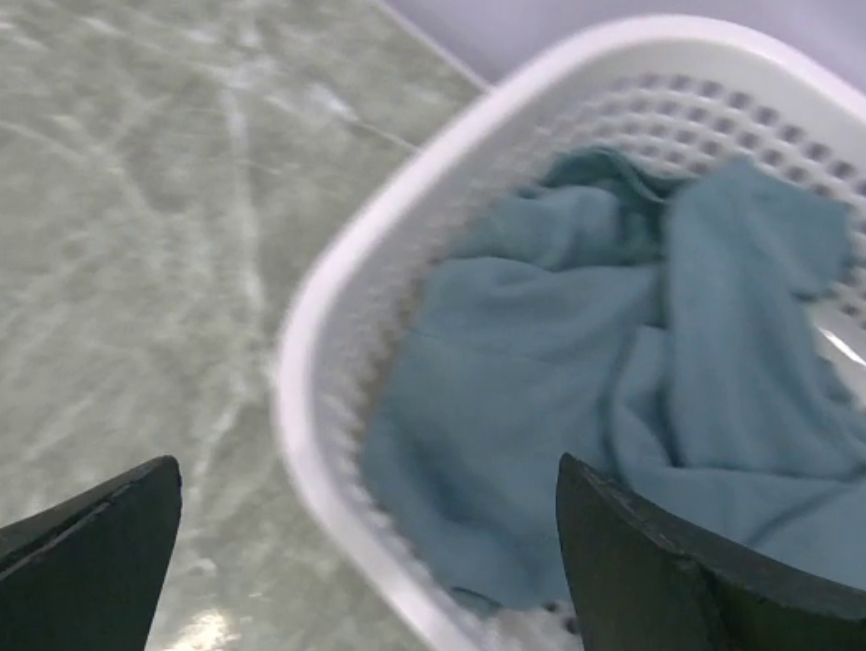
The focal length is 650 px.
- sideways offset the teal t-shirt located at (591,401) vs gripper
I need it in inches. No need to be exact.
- Right: 3 inches.
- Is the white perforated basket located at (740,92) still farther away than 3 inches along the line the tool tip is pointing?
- Yep.
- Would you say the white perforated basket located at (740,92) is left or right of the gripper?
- Right.
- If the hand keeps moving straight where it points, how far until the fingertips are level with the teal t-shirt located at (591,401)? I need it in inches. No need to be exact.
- Around 3 inches.
